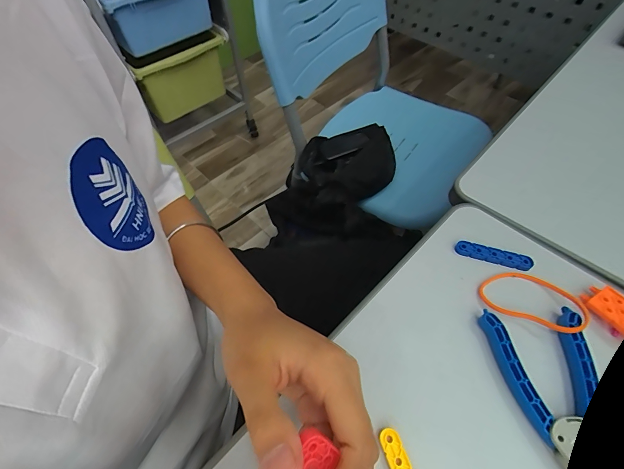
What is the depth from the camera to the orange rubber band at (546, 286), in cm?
26.8
